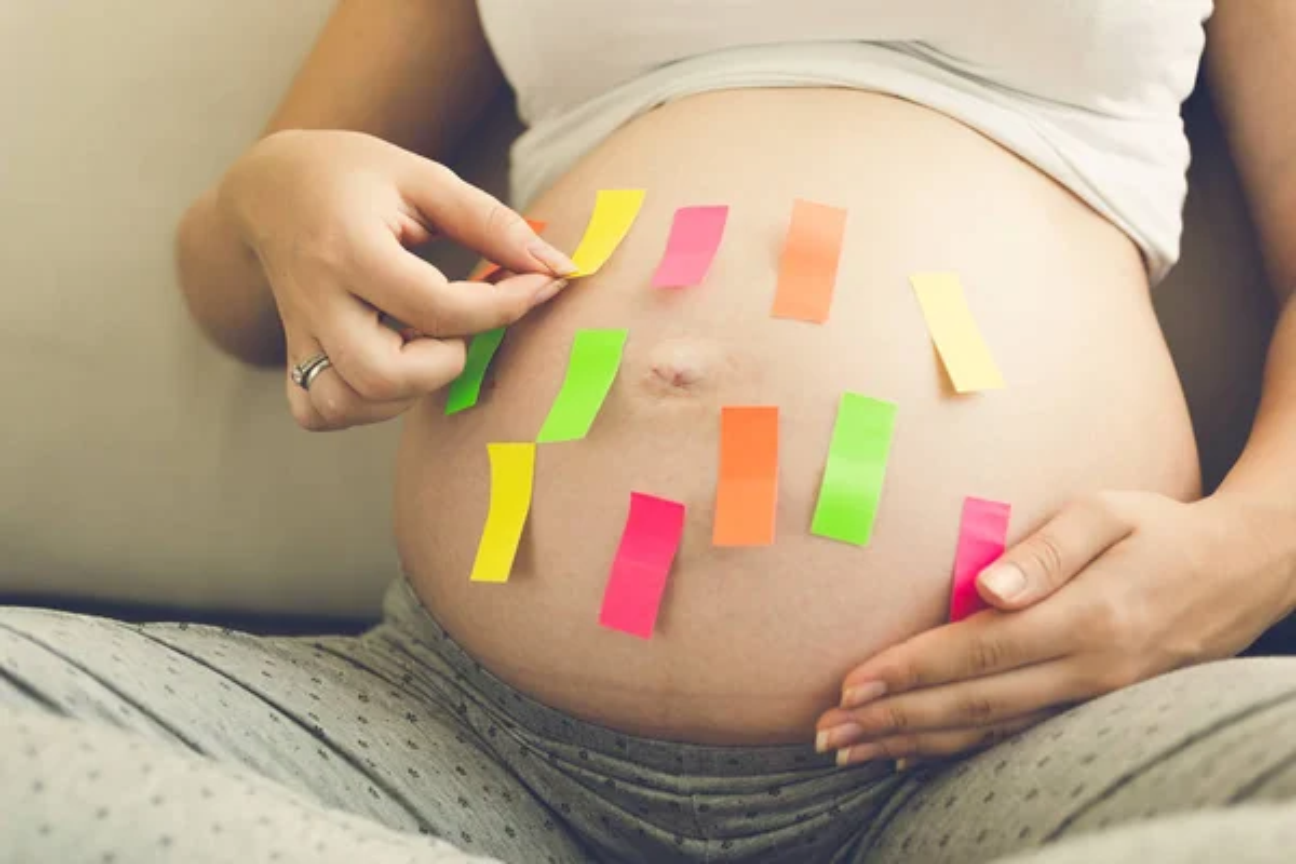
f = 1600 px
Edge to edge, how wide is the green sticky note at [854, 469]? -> 2.0 centimetres
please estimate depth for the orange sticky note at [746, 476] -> 54.5 centimetres
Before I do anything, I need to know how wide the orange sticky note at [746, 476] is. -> 1.9 centimetres
